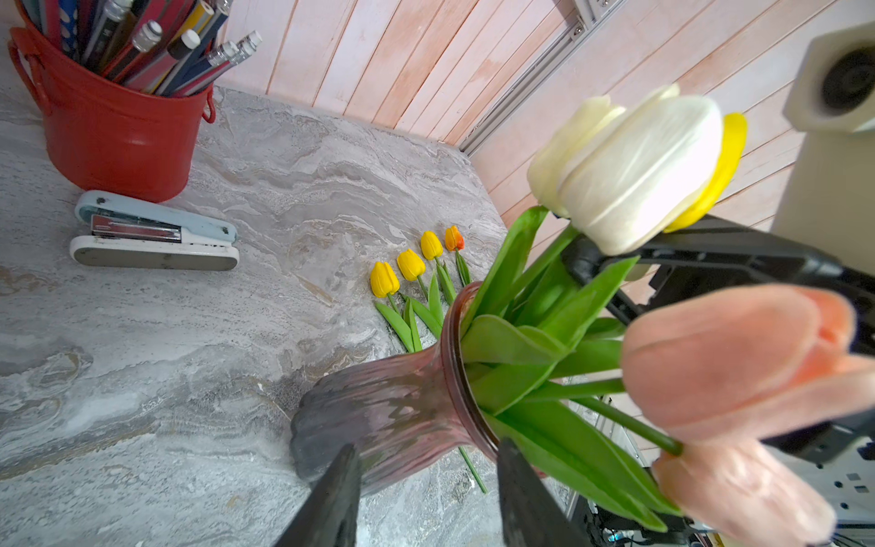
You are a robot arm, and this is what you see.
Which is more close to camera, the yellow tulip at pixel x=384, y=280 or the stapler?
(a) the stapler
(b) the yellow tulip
(a) the stapler
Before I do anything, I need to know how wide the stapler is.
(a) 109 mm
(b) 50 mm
(b) 50 mm
